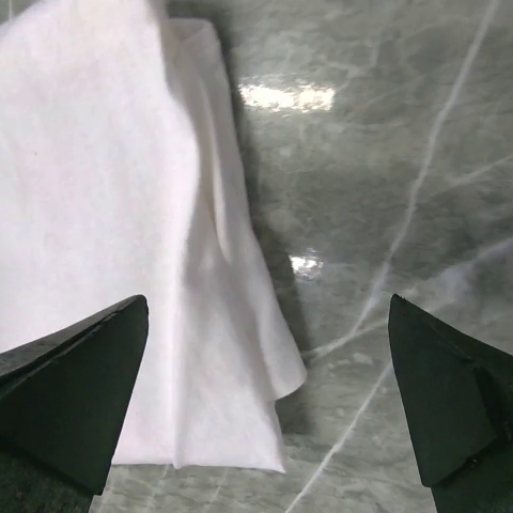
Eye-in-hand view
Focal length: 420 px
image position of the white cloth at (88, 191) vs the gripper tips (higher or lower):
higher
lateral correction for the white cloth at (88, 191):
left
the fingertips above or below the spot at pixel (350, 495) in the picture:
above
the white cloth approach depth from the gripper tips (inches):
2.1
